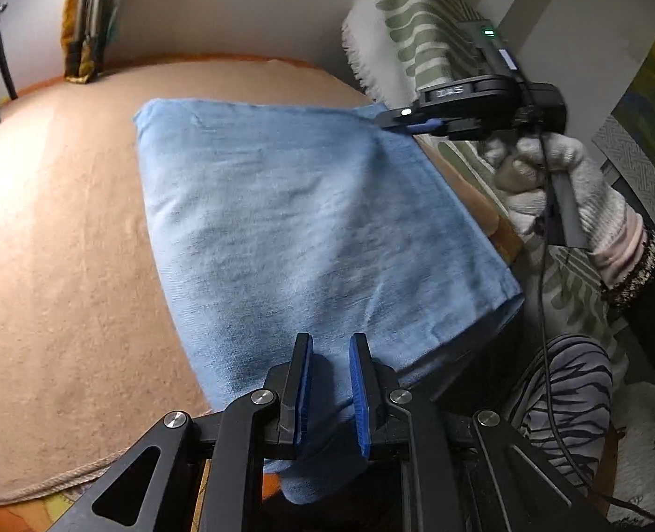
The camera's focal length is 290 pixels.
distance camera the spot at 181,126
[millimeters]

180 millimeters

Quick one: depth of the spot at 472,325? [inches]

6.1 inches

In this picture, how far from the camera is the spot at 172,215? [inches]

5.7 inches

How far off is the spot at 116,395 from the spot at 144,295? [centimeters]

6.2 centimeters

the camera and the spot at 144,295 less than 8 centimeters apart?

No

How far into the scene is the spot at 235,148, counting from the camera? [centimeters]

18.5 centimeters

